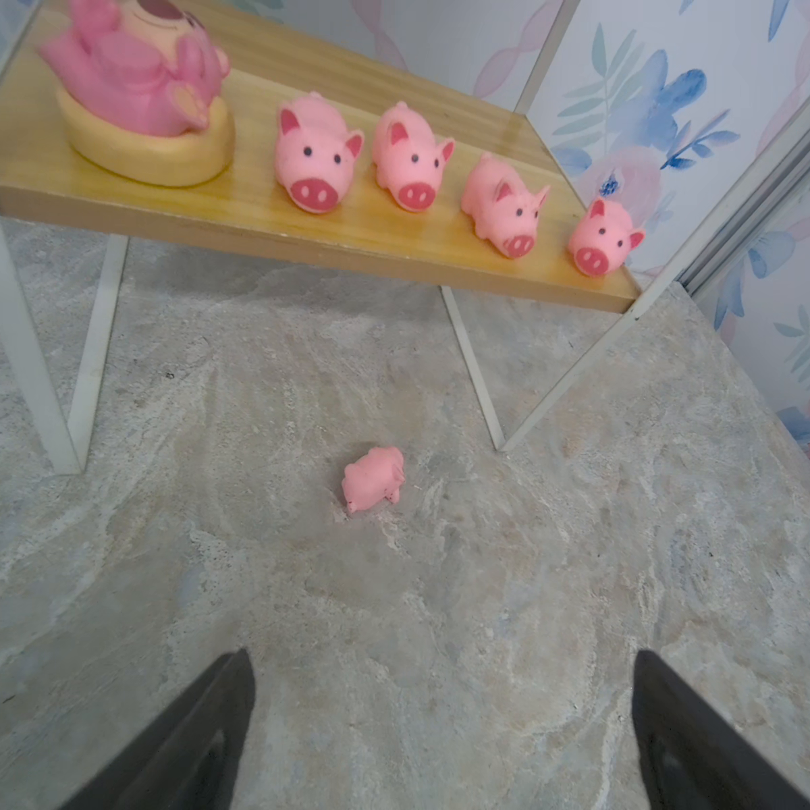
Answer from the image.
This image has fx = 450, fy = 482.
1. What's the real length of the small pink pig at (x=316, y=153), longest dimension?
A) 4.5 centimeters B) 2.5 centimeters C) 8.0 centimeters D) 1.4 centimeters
A
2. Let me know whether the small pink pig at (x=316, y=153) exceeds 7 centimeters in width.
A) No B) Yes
A
